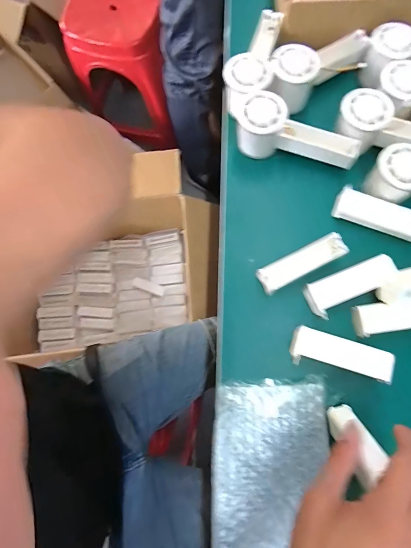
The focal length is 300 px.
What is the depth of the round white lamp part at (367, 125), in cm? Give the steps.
Edges: (380, 91), (345, 136)
True span ~ 7.1 cm
Apparent span = sqrt((380 - 345)**2 + (136 - 91)**2) = 57 px
Depth = focal length * true span / apparent span = 300 * 7.1 / 57 = 37.4 cm
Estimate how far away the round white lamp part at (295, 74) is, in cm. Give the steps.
Edges: (294, 43), (294, 114)
True span ~ 9.1 cm
Apparent span = 114 - 43 = 71 px
Depth = focal length * true span / apparent span = 300 * 9.1 / 71 = 38.5 cm
